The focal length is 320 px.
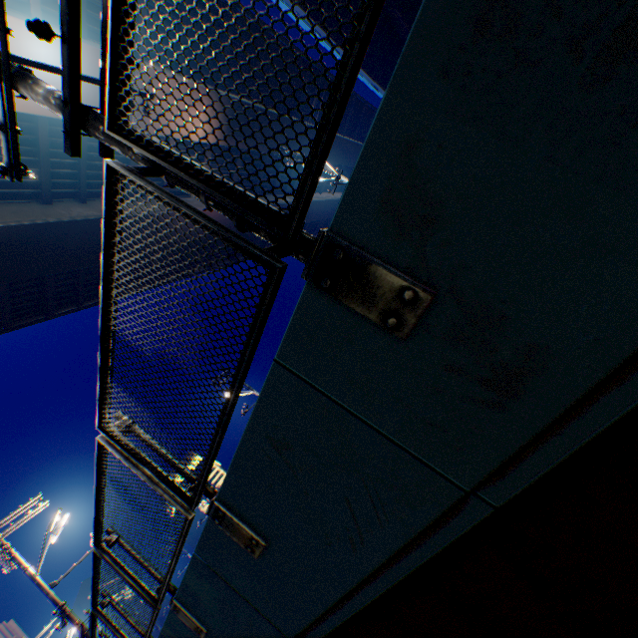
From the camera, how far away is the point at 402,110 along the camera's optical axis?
3.91ft

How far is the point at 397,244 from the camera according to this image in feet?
4.49

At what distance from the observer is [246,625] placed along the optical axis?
338cm

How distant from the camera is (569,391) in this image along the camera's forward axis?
4.19 ft

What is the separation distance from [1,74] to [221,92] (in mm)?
15195

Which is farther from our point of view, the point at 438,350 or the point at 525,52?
the point at 438,350

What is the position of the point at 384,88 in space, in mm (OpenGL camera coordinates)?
(7068, 24981, -34531)

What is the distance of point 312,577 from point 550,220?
9.54 feet

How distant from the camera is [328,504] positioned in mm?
2145

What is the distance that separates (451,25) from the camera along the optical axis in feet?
3.45

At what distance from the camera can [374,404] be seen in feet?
5.59

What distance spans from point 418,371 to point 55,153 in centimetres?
1519

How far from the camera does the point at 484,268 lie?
1.26 meters

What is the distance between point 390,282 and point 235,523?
8.20 ft

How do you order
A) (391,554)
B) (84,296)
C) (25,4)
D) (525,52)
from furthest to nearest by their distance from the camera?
(84,296), (25,4), (391,554), (525,52)

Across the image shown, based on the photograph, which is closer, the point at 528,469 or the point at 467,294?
the point at 467,294

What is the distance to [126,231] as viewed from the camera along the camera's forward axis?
1377 centimetres

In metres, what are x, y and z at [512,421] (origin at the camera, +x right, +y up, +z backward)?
(0.86, -0.45, -1.42)

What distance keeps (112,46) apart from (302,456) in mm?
2377

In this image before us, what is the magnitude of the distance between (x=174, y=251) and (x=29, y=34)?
38.6 feet

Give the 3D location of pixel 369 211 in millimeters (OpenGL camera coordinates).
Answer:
(216, 460, -1370)

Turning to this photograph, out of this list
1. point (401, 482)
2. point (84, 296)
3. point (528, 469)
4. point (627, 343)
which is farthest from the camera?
point (84, 296)
